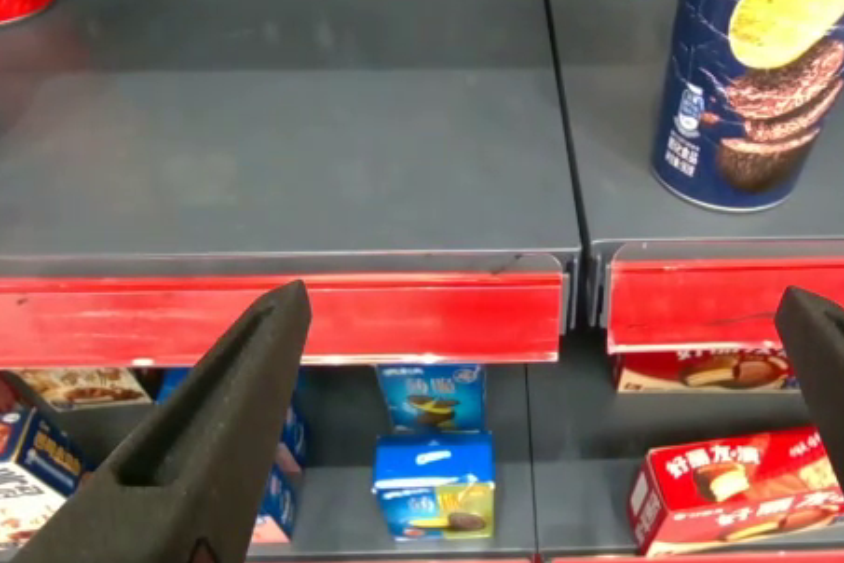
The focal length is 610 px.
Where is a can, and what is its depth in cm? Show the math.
Pixel: (770, 41)
Edge pixels: (667, 73), (834, 103)
Size in pixels = √((834 − 667)² + (103 − 73)²) = 170 px
Physical size ≈ 6.5 cm
Depth = focal length × physical size ÷ size in pixels = 610 × 6.5 ÷ 170 = 23.3 cm
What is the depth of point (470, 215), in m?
0.270
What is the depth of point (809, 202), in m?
0.275
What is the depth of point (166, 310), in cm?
25.3
